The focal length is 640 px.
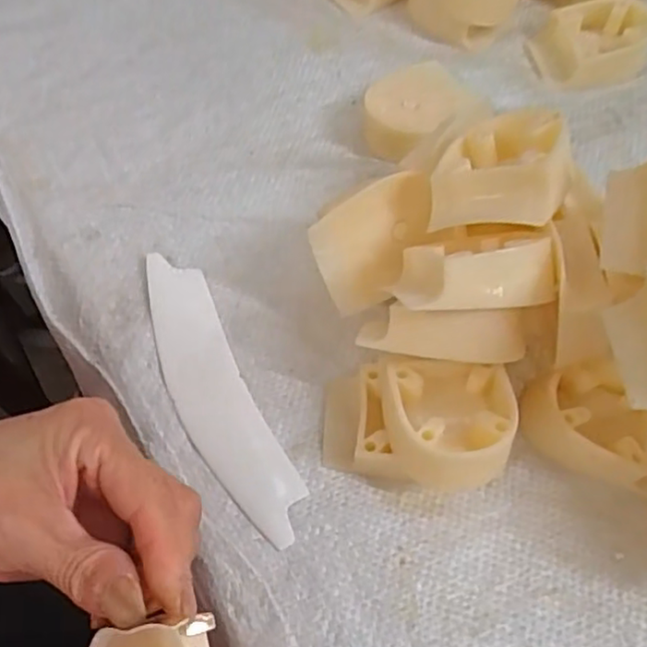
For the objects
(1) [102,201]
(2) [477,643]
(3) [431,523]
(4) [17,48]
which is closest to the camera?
(2) [477,643]

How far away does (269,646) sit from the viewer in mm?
236

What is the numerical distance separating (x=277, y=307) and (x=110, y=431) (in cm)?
13.4

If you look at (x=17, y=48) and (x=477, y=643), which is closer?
(x=477, y=643)

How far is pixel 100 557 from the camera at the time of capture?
0.183 metres

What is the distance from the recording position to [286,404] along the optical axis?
0.294m

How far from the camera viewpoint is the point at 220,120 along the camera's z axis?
0.388 metres

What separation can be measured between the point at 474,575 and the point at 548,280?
119mm

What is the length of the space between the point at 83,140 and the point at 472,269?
24.4 centimetres

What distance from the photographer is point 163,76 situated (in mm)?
403

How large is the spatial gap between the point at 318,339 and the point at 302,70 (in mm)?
185

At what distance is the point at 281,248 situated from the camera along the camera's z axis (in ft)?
1.111

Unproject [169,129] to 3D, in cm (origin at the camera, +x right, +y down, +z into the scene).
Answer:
(-9.0, -11.0, 38.1)

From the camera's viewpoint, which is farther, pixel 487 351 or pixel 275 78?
pixel 275 78

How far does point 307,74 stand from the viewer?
410 mm

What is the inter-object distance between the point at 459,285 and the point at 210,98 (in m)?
0.226

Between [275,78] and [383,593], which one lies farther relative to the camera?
[275,78]

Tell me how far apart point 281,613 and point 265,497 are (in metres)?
0.048

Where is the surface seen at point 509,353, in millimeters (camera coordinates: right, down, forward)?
(69, 13, 255)

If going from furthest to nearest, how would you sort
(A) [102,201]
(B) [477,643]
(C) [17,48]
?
(C) [17,48]
(A) [102,201]
(B) [477,643]

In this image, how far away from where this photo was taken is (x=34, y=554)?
178 mm

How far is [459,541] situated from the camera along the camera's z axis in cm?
26.6

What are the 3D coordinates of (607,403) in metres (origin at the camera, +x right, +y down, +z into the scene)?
(0.124, 0.037, 0.300)
